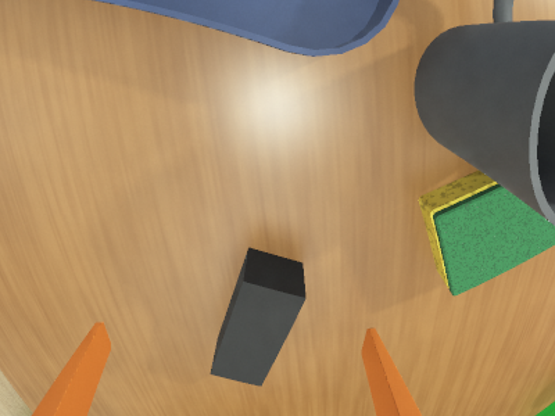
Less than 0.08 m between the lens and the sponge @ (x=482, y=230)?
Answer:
no
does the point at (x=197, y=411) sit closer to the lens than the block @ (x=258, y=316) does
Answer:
no
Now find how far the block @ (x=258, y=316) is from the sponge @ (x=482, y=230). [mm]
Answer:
Somewhere around 125 mm.
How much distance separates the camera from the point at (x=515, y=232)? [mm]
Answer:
Its depth is about 168 mm.
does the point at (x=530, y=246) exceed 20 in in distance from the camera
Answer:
no
